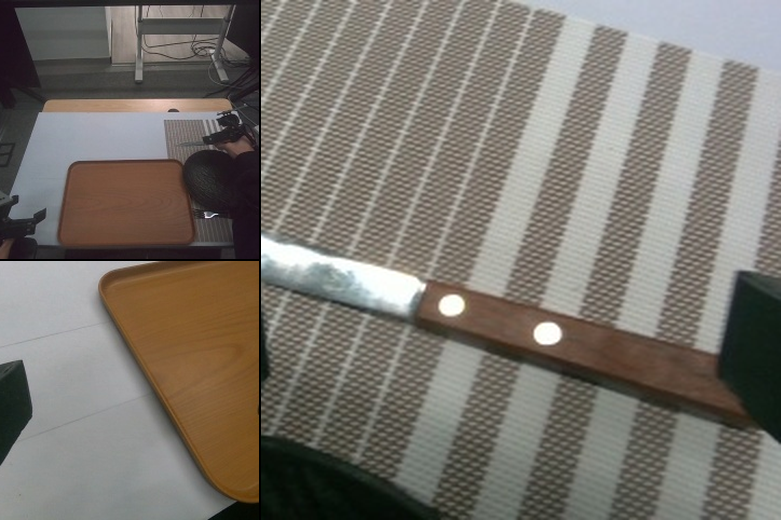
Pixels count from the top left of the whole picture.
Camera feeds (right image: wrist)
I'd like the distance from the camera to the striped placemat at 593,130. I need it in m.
It's about 0.161 m away.
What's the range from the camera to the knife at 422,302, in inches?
It's 5.0 in away.
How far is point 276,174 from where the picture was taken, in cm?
14.3 cm or so.
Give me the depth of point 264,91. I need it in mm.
I'd estimate 151 mm.
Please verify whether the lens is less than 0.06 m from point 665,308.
no
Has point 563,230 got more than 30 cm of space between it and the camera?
no
